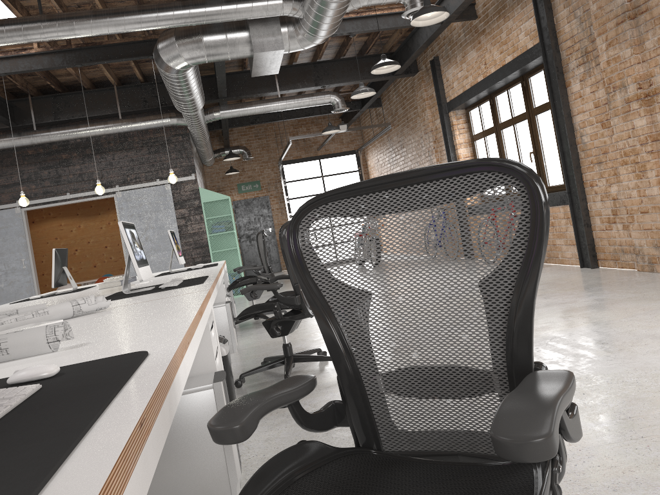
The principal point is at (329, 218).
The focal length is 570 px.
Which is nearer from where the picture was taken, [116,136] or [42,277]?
[116,136]

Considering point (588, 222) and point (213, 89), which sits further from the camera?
point (213, 89)

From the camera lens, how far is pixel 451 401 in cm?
122

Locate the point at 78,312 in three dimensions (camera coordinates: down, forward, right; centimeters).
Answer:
(45, 274, -121)

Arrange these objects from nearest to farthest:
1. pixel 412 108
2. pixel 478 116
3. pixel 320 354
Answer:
pixel 320 354 → pixel 478 116 → pixel 412 108

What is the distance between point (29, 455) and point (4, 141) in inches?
394

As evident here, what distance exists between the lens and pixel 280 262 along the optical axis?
15.6 meters

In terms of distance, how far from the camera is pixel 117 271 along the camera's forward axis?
14889mm

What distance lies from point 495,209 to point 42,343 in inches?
52.0

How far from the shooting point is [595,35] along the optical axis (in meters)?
5.78

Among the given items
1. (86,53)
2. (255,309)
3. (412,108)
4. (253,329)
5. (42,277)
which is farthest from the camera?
(42,277)

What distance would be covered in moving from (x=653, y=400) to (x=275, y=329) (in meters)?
2.28

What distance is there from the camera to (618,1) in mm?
5398

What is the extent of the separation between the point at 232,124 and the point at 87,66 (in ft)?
13.6

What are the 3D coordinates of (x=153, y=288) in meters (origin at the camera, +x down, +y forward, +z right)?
(0.48, 3.94, -1.22)

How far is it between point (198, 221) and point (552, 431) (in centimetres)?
995

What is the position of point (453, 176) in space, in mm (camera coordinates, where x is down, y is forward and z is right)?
(-88, 1185, 256)

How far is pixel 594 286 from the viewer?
17.6 ft

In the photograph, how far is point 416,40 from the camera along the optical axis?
9442 mm

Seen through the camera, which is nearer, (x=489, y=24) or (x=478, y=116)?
(x=489, y=24)

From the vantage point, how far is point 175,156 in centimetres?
1033

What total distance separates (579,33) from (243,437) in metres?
6.29

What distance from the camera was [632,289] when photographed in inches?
194
